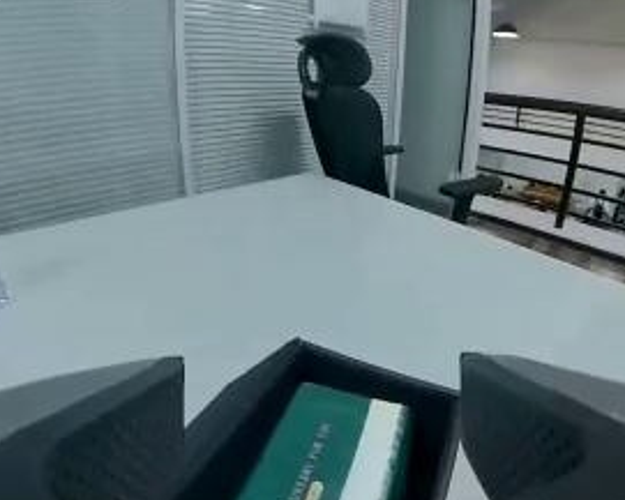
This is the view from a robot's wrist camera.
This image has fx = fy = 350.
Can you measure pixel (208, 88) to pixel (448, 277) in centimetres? about 91.7 cm
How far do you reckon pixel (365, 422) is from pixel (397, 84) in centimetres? about 167.8 cm
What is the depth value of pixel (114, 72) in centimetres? about 81.0 cm
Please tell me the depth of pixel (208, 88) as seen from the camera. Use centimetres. about 100.4 cm
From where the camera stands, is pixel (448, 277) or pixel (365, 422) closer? pixel (365, 422)
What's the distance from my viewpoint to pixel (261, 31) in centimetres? about 103.2 cm
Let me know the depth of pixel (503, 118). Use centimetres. about 239.0 cm
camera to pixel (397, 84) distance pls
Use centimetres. about 155.2 cm
